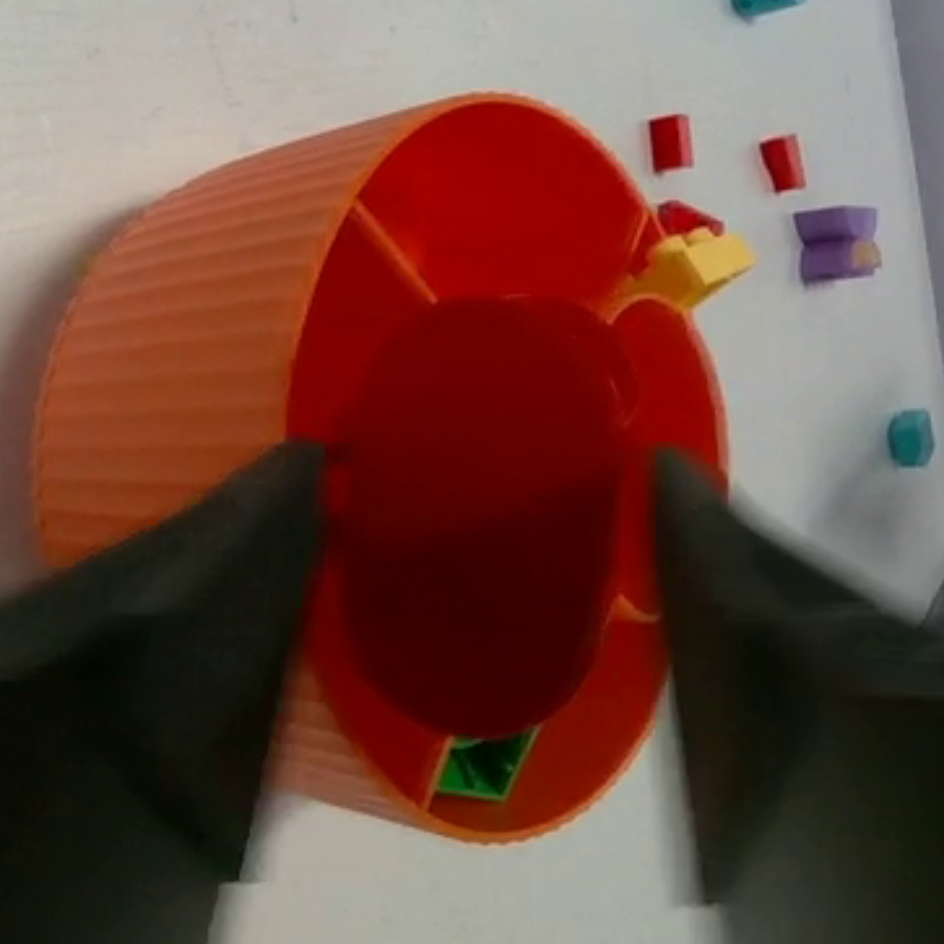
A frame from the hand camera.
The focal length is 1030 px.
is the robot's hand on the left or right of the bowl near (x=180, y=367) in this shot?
right
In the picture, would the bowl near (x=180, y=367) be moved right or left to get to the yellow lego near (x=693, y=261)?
right
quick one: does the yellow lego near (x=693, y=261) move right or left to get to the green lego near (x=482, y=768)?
left
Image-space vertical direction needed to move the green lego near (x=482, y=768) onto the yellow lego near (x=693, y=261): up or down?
up
